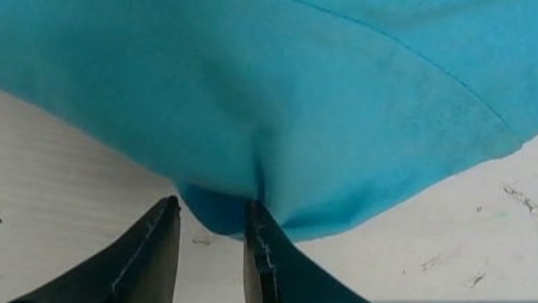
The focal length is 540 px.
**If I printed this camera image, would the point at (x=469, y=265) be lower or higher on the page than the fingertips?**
lower

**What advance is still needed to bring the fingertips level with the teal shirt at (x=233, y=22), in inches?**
0.9

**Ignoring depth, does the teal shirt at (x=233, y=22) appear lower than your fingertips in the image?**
no

